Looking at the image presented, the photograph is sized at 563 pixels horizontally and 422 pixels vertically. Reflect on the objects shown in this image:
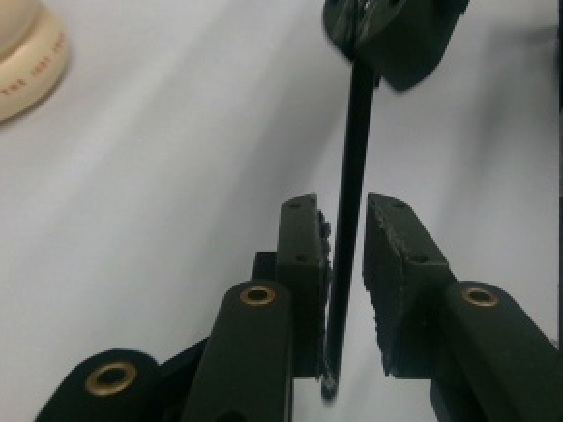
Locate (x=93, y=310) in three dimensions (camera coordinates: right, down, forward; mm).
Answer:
(-80, 42, 184)

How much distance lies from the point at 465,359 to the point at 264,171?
0.543ft

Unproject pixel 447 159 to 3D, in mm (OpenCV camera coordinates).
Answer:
(88, -27, 217)

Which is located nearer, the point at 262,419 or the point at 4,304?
the point at 262,419

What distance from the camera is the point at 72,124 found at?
24.0 centimetres

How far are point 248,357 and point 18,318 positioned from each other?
0.165m

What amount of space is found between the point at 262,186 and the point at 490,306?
154 millimetres

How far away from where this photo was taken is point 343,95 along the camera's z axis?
0.800 ft

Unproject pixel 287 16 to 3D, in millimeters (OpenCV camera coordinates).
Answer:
(4, -133, 285)

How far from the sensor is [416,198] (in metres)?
0.206

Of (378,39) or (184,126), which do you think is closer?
(378,39)

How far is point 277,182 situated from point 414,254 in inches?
5.47

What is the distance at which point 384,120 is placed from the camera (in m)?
0.233

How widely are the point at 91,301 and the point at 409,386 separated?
0.137m

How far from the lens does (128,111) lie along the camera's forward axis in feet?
0.799

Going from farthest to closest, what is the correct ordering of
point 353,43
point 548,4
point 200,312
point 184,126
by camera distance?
1. point 548,4
2. point 184,126
3. point 200,312
4. point 353,43

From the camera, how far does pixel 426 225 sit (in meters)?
0.198

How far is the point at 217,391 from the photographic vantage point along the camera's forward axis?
0.177ft

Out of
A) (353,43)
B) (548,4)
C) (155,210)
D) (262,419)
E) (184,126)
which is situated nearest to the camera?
(262,419)

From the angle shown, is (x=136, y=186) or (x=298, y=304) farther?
(x=136, y=186)

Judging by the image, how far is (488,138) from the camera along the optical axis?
0.223 metres

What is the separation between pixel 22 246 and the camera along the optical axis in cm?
20.1
